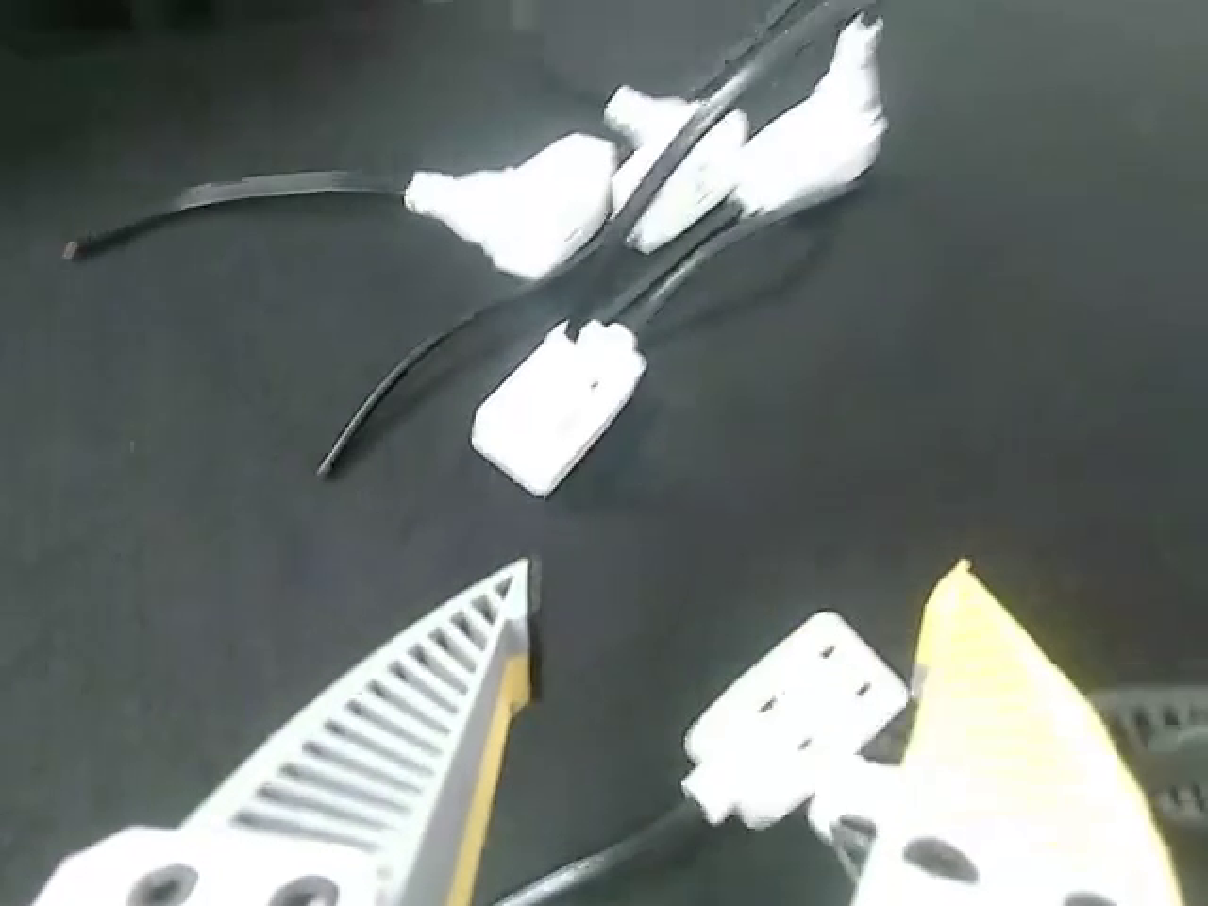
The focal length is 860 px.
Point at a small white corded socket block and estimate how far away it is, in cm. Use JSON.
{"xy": [559, 401], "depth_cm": 25.0}
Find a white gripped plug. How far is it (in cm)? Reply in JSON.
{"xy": [535, 212], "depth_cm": 27.7}
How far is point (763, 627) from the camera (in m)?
0.24
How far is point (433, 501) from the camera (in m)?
0.25
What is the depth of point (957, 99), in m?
0.35
